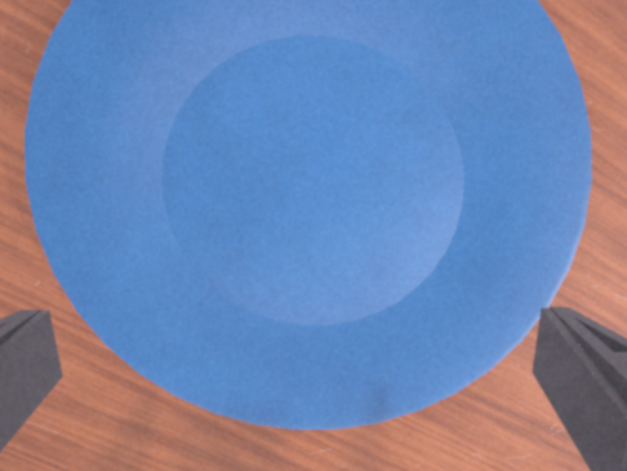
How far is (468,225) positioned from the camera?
24.0 centimetres

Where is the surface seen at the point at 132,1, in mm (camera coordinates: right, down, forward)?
(-73, -94, 200)

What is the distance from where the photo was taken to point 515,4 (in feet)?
0.623

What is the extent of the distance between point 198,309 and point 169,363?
31 millimetres

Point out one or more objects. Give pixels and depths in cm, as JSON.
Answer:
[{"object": "plate", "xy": [307, 158], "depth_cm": 23.3}]

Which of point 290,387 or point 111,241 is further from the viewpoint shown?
point 290,387

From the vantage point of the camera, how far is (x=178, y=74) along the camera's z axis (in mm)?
219

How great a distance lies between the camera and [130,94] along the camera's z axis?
0.220 meters

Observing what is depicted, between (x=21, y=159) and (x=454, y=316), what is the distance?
8.85 inches

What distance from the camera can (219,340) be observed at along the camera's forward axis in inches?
10.42

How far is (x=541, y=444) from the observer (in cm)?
29.5

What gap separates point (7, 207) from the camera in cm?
25.4

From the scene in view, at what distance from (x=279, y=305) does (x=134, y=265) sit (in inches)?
2.90

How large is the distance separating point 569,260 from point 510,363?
76 mm

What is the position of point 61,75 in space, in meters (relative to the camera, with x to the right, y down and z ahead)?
(-0.104, -0.067, 0.210)

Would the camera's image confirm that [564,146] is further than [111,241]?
No

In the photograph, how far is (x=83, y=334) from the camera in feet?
0.915

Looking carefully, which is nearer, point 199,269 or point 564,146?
point 564,146
